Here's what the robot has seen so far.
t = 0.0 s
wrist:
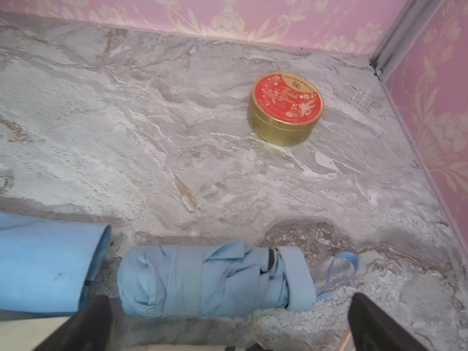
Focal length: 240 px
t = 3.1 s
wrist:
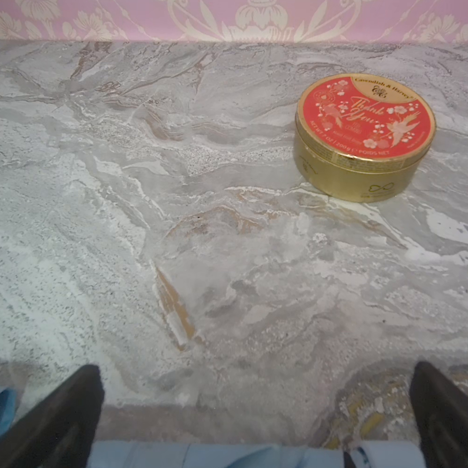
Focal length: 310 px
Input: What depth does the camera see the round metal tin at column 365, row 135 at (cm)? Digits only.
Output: 21.4
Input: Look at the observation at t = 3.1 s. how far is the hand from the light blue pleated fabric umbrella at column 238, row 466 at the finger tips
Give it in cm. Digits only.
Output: 3.6
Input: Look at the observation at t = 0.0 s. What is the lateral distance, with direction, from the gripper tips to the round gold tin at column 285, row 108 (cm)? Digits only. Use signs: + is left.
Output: -7.5
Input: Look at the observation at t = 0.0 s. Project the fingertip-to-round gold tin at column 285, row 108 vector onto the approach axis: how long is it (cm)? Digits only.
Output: 24.9
